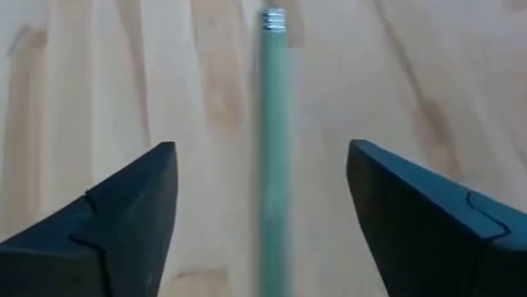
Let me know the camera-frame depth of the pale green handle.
24.3 centimeters
